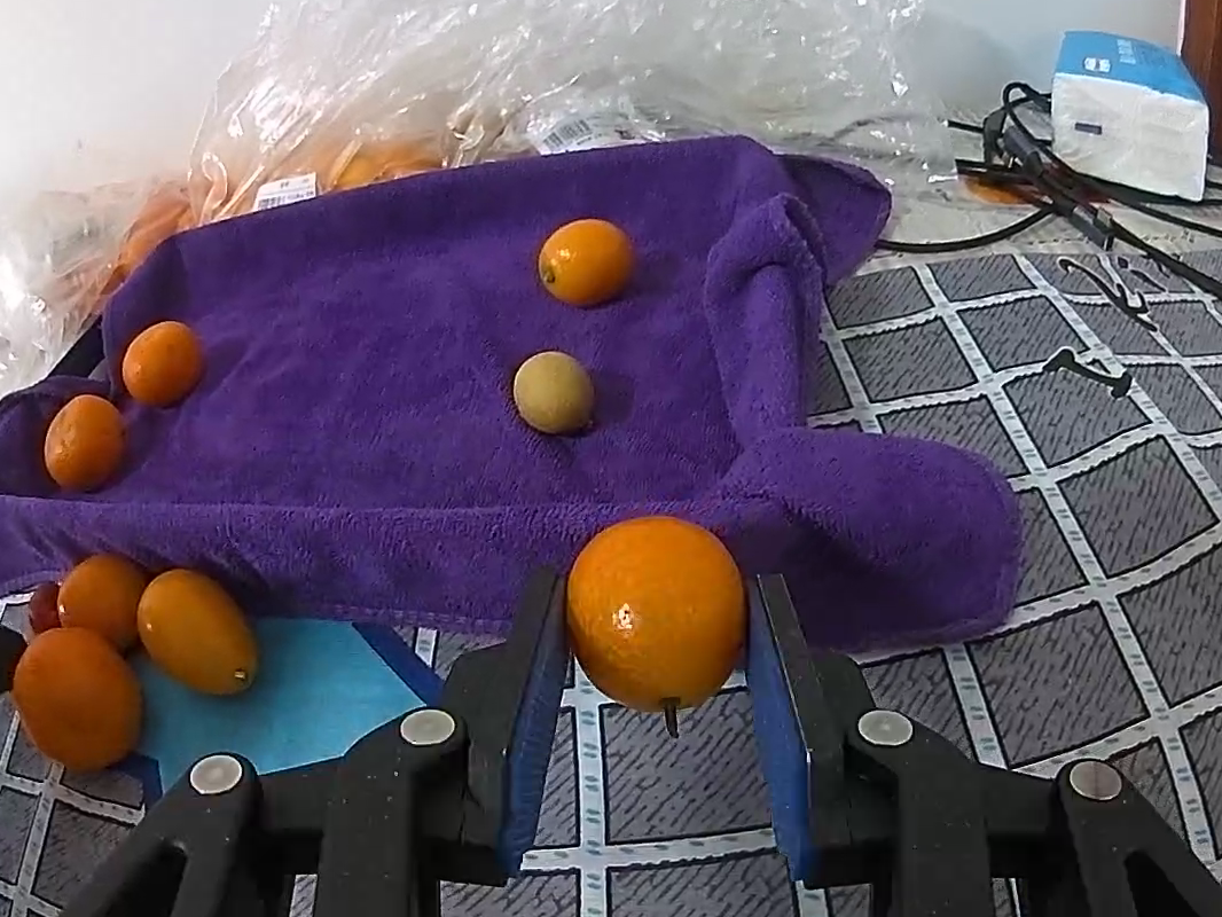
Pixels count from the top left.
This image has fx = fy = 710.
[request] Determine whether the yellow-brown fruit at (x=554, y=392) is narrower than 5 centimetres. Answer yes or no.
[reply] yes
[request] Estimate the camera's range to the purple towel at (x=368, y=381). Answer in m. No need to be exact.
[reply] about 0.25 metres
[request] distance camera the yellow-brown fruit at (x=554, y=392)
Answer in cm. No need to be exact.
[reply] about 20 centimetres
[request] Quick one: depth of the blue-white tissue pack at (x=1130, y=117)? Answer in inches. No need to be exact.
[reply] about 11 inches
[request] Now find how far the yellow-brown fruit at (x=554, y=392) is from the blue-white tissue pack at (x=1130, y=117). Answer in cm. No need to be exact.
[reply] about 31 centimetres
